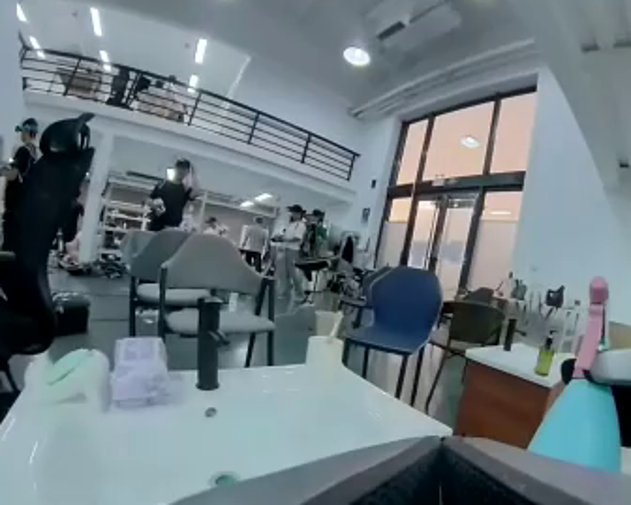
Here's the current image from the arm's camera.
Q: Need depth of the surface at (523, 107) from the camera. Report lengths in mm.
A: The surface at (523, 107) sits about 3787 millimetres away.
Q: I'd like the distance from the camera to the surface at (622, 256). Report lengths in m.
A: It's roughly 1.916 metres from the lens.
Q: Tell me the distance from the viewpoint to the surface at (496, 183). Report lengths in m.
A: Approximately 3.954 metres.
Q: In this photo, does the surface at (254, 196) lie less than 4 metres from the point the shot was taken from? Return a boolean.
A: false
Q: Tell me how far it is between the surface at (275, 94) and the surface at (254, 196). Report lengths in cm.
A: Around 233.8 centimetres.
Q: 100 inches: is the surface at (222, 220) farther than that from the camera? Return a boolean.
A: true
